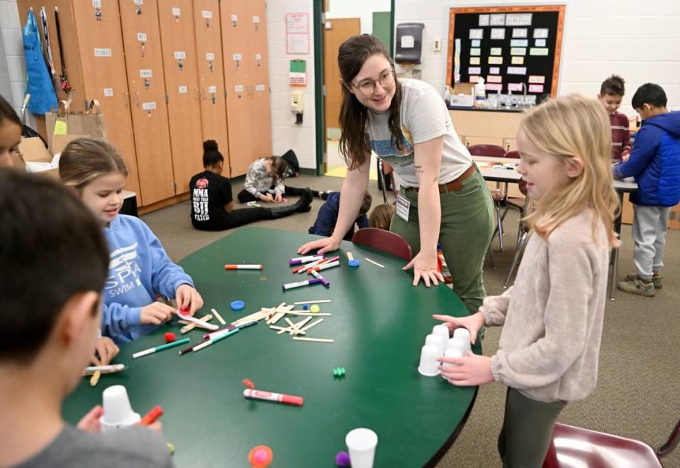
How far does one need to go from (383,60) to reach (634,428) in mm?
1915

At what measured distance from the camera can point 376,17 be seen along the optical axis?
8.51 m

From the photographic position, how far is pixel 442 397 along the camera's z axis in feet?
3.70

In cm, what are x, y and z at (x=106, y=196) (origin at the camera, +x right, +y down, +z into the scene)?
(-74, -12, 160)

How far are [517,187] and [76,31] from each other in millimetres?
4459

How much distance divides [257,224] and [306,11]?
3146 mm

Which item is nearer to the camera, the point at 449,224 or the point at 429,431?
the point at 429,431

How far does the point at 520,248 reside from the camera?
3.75 meters

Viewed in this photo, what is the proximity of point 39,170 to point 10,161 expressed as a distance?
179 centimetres

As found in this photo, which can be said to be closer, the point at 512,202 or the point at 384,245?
the point at 384,245

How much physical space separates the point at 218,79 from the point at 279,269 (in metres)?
4.78

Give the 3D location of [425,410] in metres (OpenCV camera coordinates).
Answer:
(0.18, 0.38, 1.08)

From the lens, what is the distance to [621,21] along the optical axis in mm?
5277

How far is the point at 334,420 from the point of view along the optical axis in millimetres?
1055

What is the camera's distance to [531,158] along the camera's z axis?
1.20 metres

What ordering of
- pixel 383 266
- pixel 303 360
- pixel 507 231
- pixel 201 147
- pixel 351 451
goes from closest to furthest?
pixel 351 451 < pixel 303 360 < pixel 383 266 < pixel 507 231 < pixel 201 147

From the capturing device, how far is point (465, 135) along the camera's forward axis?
5.80 m

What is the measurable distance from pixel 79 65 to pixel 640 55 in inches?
215

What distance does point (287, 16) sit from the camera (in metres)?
6.66

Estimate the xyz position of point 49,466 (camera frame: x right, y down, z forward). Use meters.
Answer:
(-0.29, 0.23, 0.50)

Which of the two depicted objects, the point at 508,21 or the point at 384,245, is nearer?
the point at 384,245

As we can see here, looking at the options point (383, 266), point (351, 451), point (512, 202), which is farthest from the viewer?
point (512, 202)

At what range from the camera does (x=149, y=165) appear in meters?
5.27
